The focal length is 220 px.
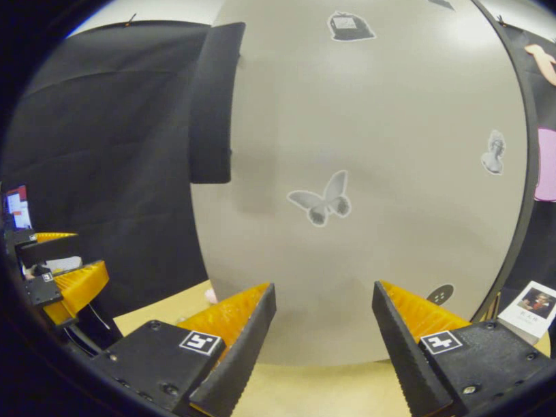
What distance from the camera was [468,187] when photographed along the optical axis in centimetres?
14.3

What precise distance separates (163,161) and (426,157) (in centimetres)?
55.4

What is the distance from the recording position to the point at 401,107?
0.132 metres

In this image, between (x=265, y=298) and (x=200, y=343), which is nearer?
(x=200, y=343)

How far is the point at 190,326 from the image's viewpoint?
0.308 ft

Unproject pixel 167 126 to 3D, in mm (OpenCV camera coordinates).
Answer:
(-297, -232, 480)

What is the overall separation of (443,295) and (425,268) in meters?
0.068

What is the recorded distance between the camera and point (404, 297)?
10.9cm

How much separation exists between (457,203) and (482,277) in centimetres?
14.5

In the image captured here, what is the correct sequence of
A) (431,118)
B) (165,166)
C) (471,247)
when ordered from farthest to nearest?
1. (165,166)
2. (471,247)
3. (431,118)

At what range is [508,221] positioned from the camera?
14.7 cm

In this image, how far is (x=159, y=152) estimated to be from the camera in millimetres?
492

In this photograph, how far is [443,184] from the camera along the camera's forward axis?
0.478 ft

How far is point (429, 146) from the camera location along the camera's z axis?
13.8cm

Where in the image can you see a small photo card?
(530, 306)

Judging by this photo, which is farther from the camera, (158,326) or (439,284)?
(439,284)

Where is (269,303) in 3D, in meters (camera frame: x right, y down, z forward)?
(-0.008, 0.074, 0.138)

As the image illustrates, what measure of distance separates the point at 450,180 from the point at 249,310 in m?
0.195
